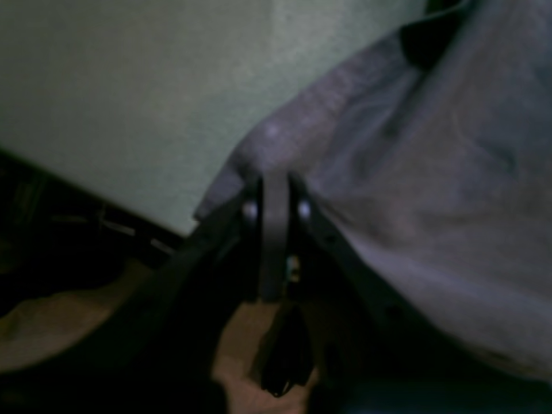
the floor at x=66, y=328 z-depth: 79.9 cm
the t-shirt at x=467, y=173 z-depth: 13.1 cm
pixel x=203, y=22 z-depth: 12.4 cm
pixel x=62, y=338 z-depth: 79.9 cm
